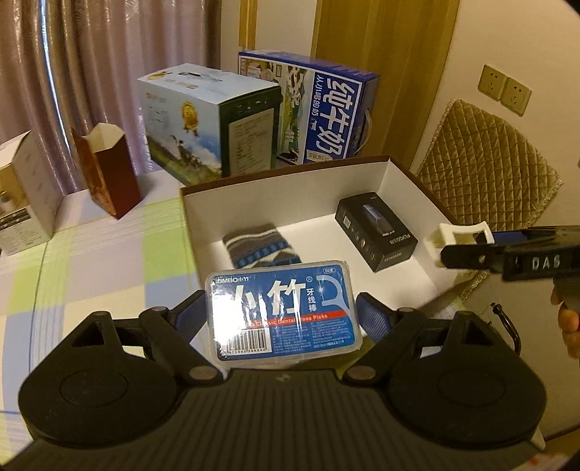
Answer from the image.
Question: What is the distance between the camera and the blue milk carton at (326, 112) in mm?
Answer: 453 millimeters

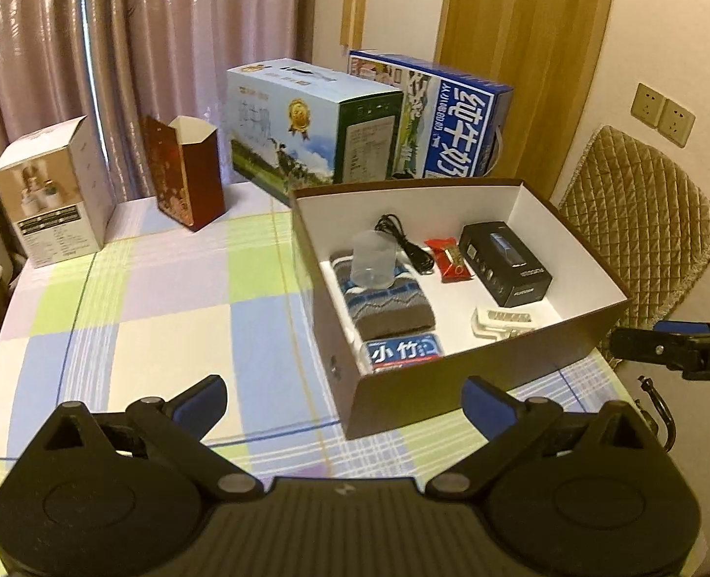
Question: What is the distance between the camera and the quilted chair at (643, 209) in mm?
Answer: 631 millimeters

